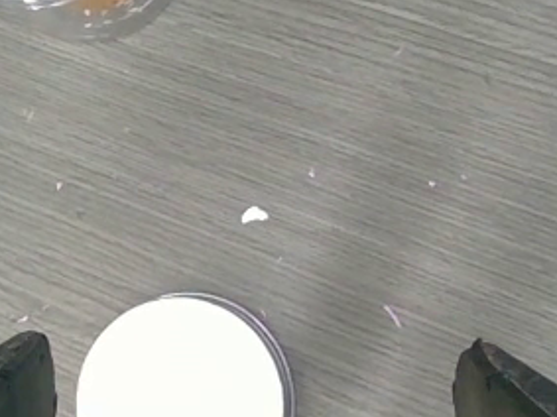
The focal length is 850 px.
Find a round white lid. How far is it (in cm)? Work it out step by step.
Location: (184, 386)
Endpoints: (77, 405), (288, 405)
Span in the image = 288 - 77 = 211 px
Physical span ~ 8.2 cm
Distance = focal length * physical span / span in the image = 850 * 8.2 / 211 = 33.0 cm
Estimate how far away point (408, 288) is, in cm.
31.4
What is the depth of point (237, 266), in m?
0.328
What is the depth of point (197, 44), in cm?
33.7
